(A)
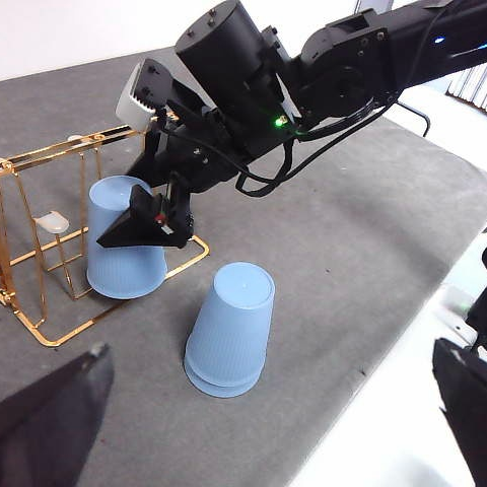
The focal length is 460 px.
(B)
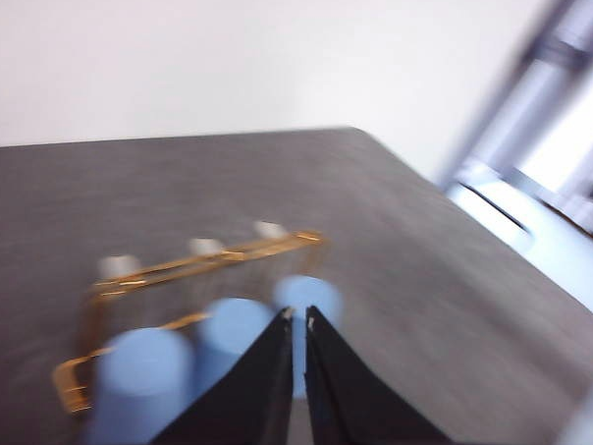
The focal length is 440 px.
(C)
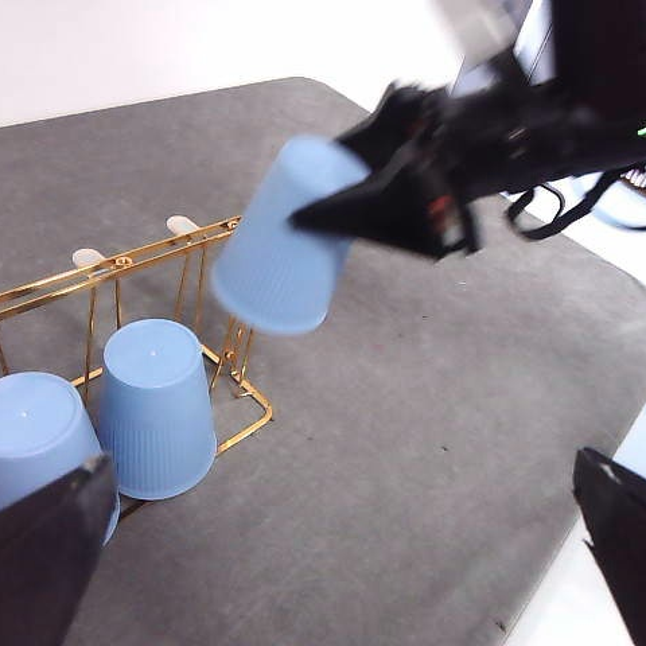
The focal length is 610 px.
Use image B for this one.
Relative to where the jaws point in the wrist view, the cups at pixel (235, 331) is fifteen centimetres down.
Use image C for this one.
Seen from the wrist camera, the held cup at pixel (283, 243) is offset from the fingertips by four centimetres left.
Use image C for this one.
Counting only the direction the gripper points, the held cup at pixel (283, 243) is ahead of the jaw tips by twenty-three centimetres.
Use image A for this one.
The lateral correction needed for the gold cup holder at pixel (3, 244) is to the left.
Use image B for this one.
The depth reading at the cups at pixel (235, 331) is thirty-seven centimetres.
